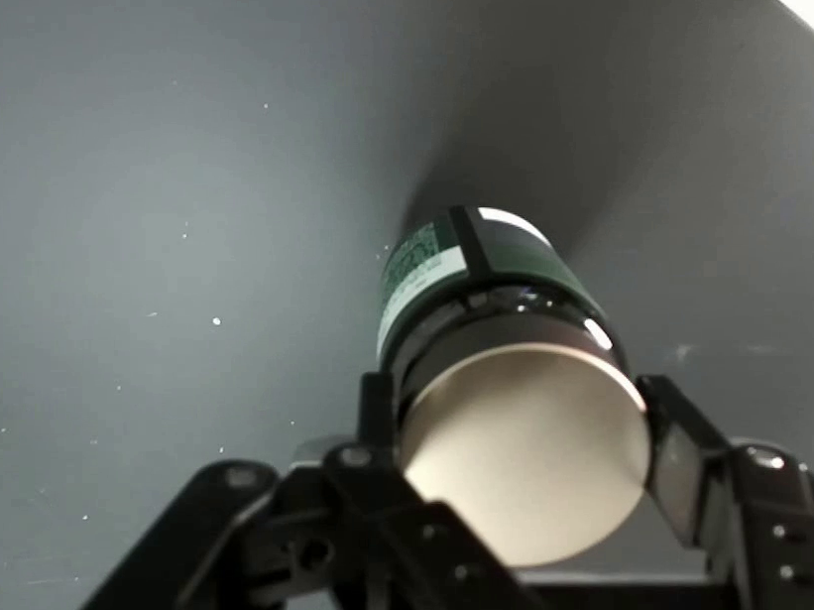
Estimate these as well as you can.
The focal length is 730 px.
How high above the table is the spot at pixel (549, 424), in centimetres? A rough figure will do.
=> 14
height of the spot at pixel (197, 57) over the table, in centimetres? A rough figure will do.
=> 0
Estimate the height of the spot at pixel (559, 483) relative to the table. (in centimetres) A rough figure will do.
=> 14
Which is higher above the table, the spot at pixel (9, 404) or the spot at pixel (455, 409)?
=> spot at pixel (455, 409)
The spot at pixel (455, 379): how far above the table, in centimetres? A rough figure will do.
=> 14
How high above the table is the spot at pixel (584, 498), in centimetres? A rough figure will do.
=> 14
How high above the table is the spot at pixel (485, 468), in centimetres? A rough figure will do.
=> 14
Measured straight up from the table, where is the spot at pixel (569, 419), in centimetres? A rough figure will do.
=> 14
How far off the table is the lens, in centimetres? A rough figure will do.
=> 27
